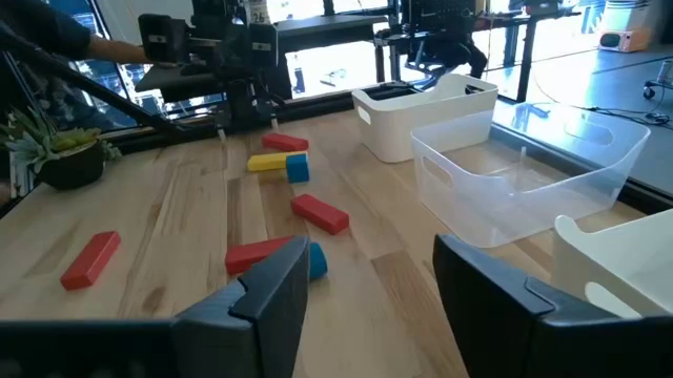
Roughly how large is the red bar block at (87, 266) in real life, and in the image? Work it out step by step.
True size ≈ 7.7 cm
Edges: (69, 290), (115, 231)
Size in pixels = sqrt((115 - 69)^2 + (290 - 231)^2) = 75 px
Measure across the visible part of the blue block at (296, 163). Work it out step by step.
True size ≈ 3.8 cm
Edges: (296, 154), (298, 181)
Size in pixels = sqrt((298 - 296)^2 + (181 - 154)^2) = 27 px
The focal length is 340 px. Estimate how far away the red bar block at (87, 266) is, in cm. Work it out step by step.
Depth = focal length * true size / size in pixels = 340 * 7.7 / 75 = 34.9 cm
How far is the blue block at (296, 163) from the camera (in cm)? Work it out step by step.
Depth = focal length * true size / size in pixels = 340 * 3.8 / 27 = 47.9 cm
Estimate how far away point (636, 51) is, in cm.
386.5
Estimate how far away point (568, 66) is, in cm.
398.6
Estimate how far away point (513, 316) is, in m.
0.065
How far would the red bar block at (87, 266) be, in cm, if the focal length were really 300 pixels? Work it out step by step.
Depth = focal length * true size / size in pixels = 300 * 7.7 / 75 = 30.8 cm
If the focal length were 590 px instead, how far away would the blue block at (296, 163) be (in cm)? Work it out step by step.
Depth = focal length * true size / size in pixels = 590 * 3.8 / 27 = 83.0 cm
